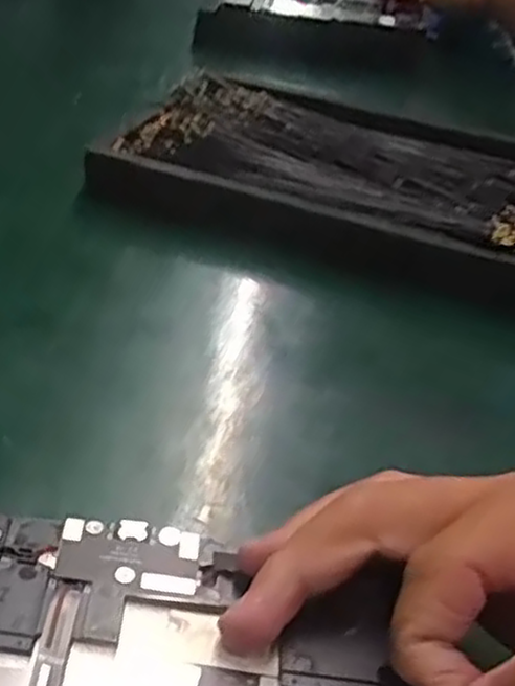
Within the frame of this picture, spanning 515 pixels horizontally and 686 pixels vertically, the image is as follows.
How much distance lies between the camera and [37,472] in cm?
26.6

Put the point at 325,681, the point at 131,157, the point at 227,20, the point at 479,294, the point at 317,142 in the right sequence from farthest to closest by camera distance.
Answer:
1. the point at 227,20
2. the point at 317,142
3. the point at 131,157
4. the point at 479,294
5. the point at 325,681

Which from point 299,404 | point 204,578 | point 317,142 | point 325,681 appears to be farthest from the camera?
point 317,142

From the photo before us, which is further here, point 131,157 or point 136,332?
point 131,157

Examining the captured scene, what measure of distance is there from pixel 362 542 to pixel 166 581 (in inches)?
1.91

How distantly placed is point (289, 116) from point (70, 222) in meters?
0.16

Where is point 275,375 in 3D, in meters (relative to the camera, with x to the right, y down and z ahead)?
(0.006, 0.014, 0.319)

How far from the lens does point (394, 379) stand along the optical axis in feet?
1.13

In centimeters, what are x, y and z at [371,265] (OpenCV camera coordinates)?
(4.8, -3.1, 39.5)

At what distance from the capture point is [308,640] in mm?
191

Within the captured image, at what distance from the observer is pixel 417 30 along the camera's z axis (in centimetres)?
70.3

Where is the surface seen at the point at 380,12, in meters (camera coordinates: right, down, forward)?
(0.082, -0.230, 0.686)

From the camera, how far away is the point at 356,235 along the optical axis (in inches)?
15.76

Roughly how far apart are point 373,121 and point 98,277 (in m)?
0.23

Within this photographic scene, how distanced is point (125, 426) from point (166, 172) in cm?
16.7

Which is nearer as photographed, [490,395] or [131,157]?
[490,395]

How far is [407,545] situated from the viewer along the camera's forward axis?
0.19m

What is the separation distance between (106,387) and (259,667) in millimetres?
152

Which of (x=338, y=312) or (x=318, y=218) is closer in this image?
(x=338, y=312)

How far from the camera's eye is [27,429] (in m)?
0.28

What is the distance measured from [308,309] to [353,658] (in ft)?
0.62

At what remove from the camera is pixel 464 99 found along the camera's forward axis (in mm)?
698

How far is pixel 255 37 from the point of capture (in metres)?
0.66
